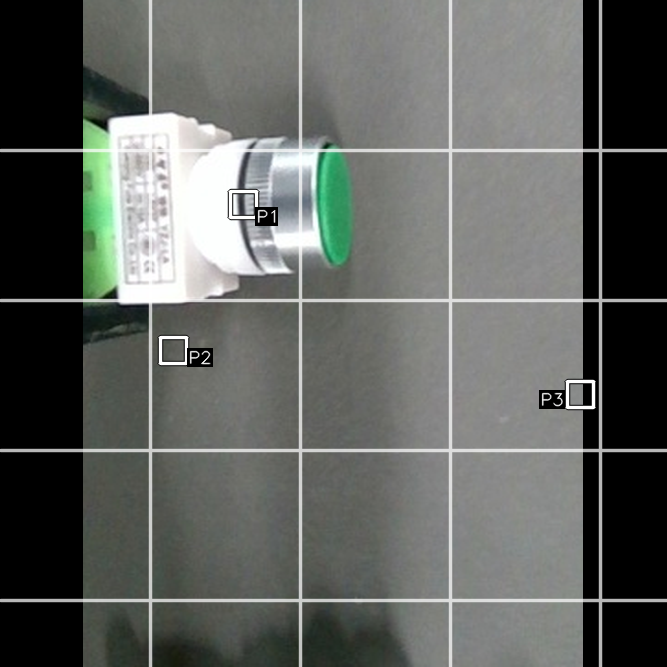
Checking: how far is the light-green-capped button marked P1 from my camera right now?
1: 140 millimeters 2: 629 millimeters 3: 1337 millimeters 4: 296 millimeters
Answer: 1: 140 millimeters
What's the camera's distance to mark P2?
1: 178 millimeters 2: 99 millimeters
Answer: 1: 178 millimeters
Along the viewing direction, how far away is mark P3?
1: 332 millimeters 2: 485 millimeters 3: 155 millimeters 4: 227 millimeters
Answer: 3: 155 millimeters
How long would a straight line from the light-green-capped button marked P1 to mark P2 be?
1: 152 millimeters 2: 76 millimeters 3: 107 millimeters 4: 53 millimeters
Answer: 4: 53 millimeters
